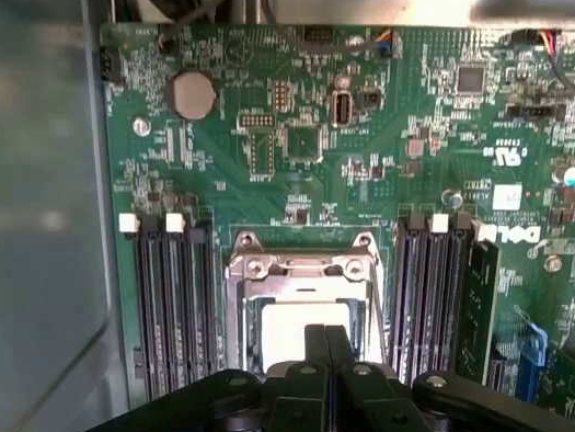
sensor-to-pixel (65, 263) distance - 16.8cm
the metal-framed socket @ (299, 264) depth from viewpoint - 20.2cm
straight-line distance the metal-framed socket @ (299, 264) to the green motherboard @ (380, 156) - 6.2cm
